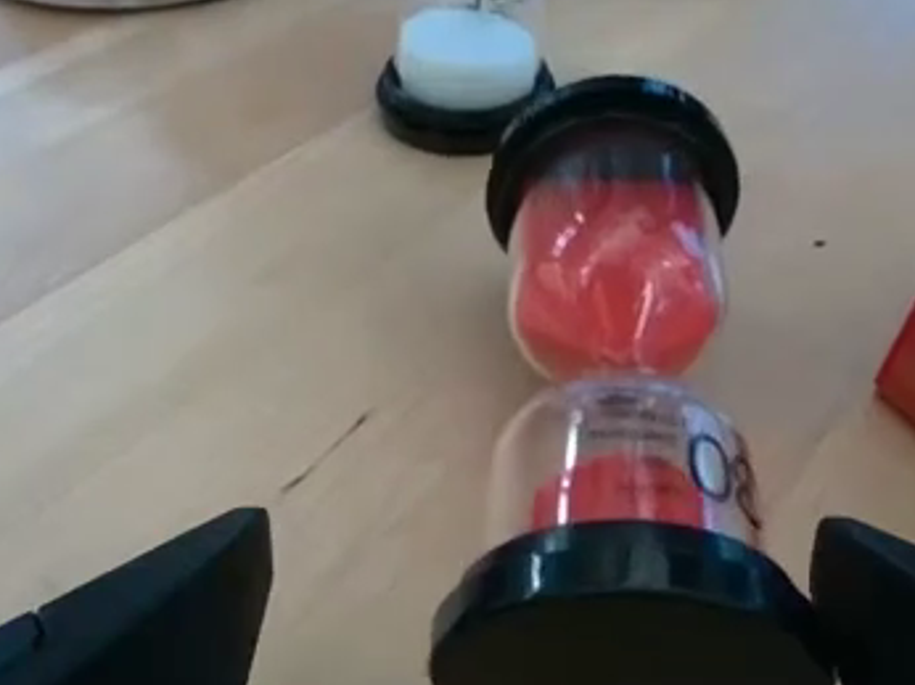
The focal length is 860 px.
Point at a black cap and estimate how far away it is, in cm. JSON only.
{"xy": [628, 651], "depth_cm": 9.3}
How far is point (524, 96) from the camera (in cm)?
21.3
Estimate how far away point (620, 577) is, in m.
0.087
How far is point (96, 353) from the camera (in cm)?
16.7
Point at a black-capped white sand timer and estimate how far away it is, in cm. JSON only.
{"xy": [464, 75], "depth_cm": 20.4}
